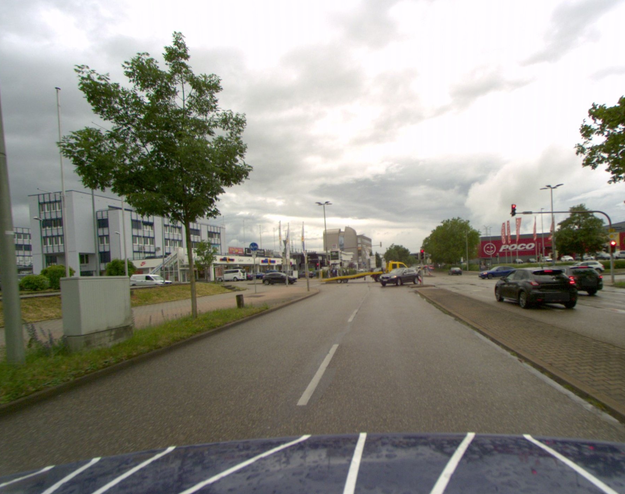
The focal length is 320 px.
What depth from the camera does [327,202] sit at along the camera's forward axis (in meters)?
41.5

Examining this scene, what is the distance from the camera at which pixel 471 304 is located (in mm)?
11972

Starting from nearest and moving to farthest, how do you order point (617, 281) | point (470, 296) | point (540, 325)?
point (540, 325), point (470, 296), point (617, 281)

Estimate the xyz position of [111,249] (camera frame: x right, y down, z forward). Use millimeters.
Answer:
(-35810, 919, 65460)

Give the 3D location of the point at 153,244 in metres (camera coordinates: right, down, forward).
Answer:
(-31.23, -0.13, 71.07)

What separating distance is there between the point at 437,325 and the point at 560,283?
175 inches

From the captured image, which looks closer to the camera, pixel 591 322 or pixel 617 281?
pixel 591 322

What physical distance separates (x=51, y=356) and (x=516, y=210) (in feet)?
80.6

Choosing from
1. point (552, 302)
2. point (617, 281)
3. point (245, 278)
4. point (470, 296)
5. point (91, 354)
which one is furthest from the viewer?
point (245, 278)

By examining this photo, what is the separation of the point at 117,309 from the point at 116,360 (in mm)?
1162

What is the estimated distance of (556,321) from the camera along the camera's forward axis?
26.9 feet

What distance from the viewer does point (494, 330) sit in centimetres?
726

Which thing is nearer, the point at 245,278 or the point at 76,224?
the point at 245,278

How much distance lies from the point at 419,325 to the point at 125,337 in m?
7.07

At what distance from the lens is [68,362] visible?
594 cm

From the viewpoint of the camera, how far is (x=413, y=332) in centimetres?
791

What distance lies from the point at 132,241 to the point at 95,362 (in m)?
67.7

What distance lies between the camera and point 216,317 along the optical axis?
399 inches

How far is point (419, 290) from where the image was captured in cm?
2070

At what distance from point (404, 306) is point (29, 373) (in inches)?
453

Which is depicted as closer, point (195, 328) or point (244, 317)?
point (195, 328)

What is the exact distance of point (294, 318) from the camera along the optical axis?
11398 millimetres

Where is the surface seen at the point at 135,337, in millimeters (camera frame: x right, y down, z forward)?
(-3788, 2014, 7613)
